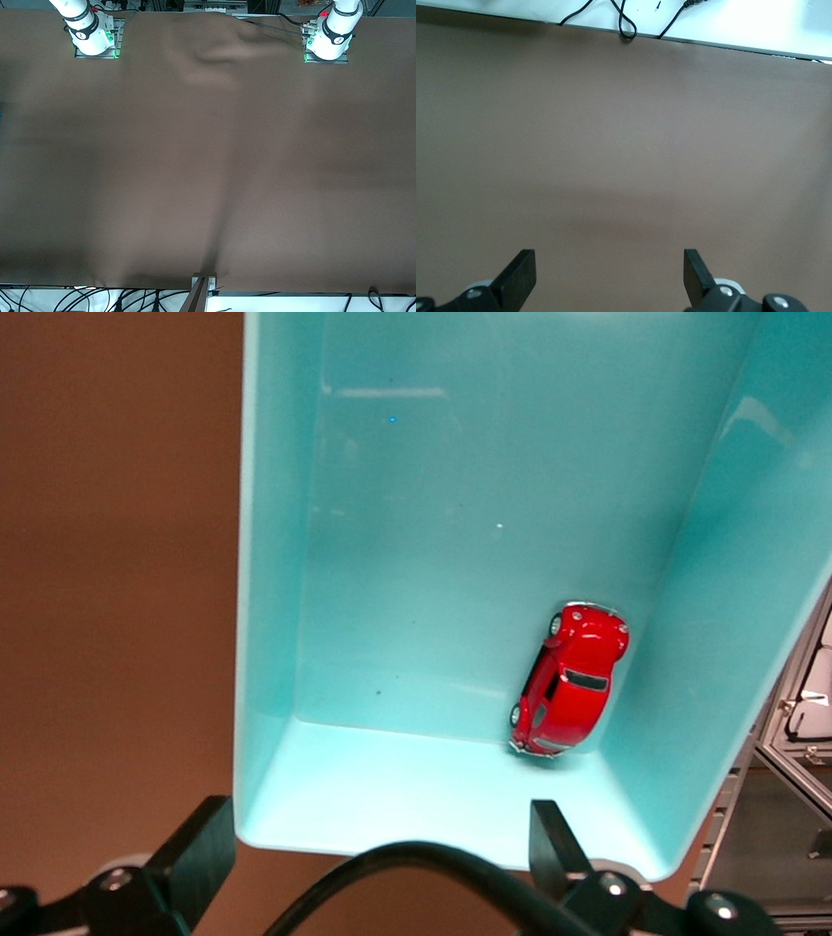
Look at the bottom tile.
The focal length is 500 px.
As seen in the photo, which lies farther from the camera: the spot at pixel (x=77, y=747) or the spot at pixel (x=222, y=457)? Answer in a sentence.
Of the spot at pixel (x=77, y=747) and the spot at pixel (x=222, y=457), the one sitting further away is the spot at pixel (x=77, y=747).
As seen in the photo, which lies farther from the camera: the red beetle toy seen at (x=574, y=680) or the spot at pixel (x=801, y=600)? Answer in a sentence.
Of the red beetle toy seen at (x=574, y=680) and the spot at pixel (x=801, y=600), the one sitting further away is the red beetle toy seen at (x=574, y=680).
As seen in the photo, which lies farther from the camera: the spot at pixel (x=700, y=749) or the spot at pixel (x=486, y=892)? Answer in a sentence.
Of the spot at pixel (x=700, y=749) and the spot at pixel (x=486, y=892), the one sitting further away is the spot at pixel (x=700, y=749).
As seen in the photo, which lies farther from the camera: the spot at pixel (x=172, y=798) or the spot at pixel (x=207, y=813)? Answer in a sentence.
Of the spot at pixel (x=172, y=798) and the spot at pixel (x=207, y=813), the one sitting further away is the spot at pixel (x=172, y=798).
